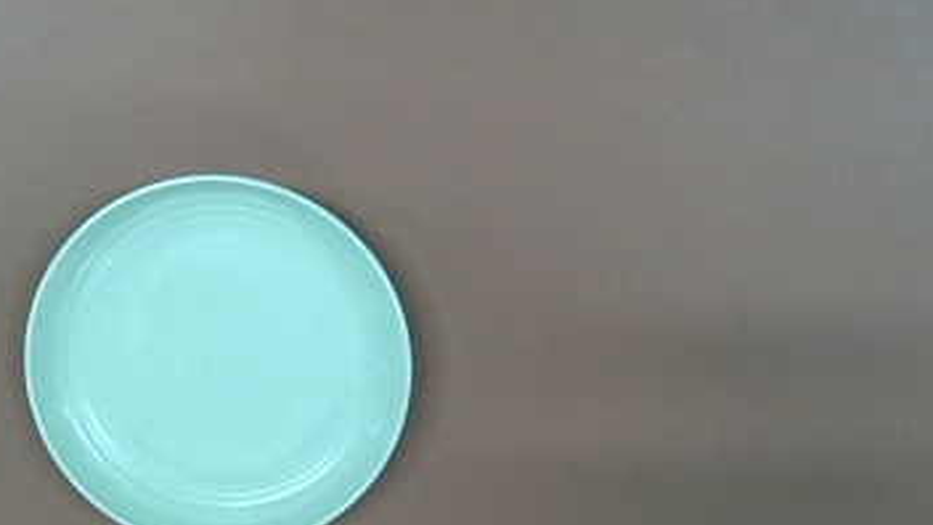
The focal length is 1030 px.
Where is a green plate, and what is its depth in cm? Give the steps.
Position in the image: (218, 364)
Endpoints: (25, 364), (412, 364)
Apparent span = 412 − 25 = 387 px
Actual span ≈ 20.0 cm
Depth = focal length × actual span / apparent span = 1030 × 20.0 / 387 = 53.2 cm
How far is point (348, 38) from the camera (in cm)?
51.8
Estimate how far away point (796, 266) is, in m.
0.533
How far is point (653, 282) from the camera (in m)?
0.536
